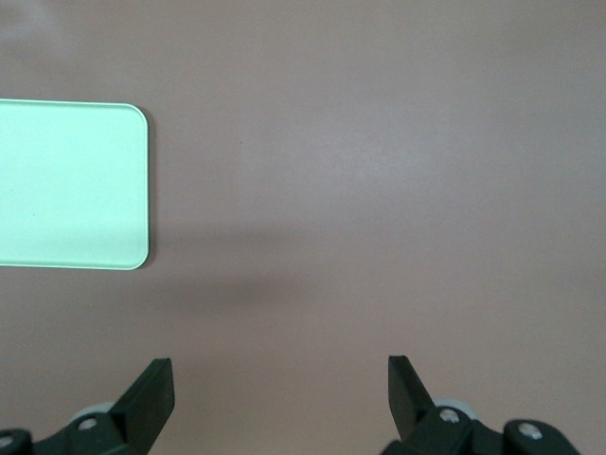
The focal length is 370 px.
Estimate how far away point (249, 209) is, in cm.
59.7
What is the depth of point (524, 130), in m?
0.58
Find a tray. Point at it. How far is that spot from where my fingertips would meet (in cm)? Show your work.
Where the fingertips would meet: at (281, 362), depth ≈ 16.4 cm
Tray: at (74, 156), depth ≈ 58.5 cm
Forward = object depth − fingertip depth = 58.5 − 16.4 = 42.1 cm
Right of the fingertips ≈ -36.1 cm
Down from the fingertips ≈ -17.6 cm
Straight-line distance = √(forward² + right² + down²) = √(42.1² + (-36.1)² + (-17.6)²) = 58.2 cm
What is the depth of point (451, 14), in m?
0.57
